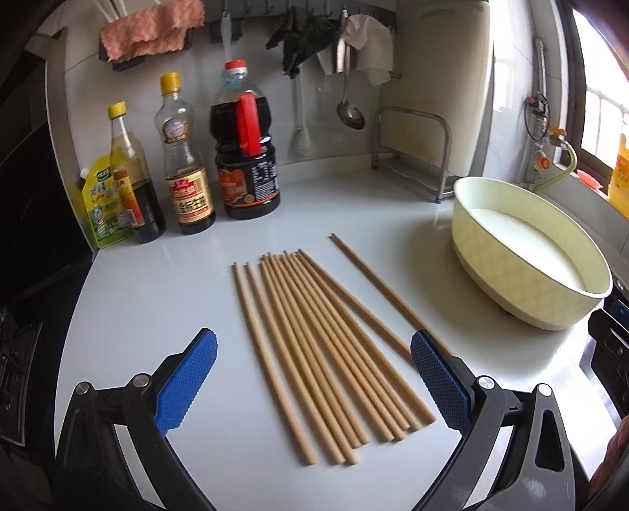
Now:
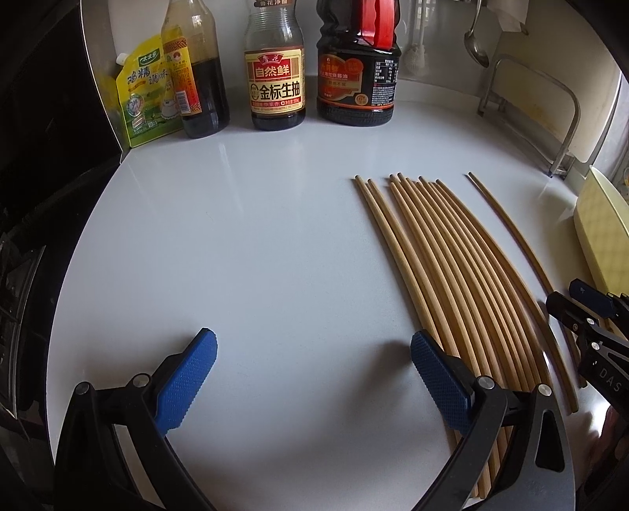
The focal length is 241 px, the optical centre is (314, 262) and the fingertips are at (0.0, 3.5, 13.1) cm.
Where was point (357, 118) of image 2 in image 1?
[252, 212]
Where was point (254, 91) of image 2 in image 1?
[176, 207]
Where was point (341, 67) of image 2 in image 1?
[230, 177]
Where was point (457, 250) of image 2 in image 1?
[304, 304]
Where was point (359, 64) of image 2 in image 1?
[241, 173]
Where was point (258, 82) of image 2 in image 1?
[177, 201]
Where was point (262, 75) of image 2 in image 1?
[178, 195]
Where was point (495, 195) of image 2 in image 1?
[352, 246]
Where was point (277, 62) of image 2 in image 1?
[186, 185]
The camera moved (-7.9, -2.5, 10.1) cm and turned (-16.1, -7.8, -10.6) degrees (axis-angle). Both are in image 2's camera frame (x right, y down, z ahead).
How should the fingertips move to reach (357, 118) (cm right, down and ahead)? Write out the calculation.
Same point in image 1: (252, 212)
Lens distortion: too large to triangulate
Depth ≈ 24.5 cm
Right of the camera ≈ 5.1 cm
Down from the camera ≈ -17.1 cm
From the fingertips = (right, down, depth) - fingertips = (5.1, -17.1, 24.5) - (0.0, 3.5, 13.1) = (5.1, -20.6, 11.4) cm
If I closed now, would that point be between the fingertips? no
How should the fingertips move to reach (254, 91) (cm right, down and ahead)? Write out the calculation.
Same point in image 1: (176, 207)
Lens distortion: too large to triangulate
Depth ≈ 20.8 cm
Right of the camera ≈ -6.5 cm
Down from the camera ≈ -18.6 cm
From the fingertips = (right, down, depth) - fingertips = (-6.5, -18.6, 20.8) - (0.0, 3.5, 13.1) = (-6.5, -22.1, 7.7) cm
If I closed now, would that point be between the fingertips? no
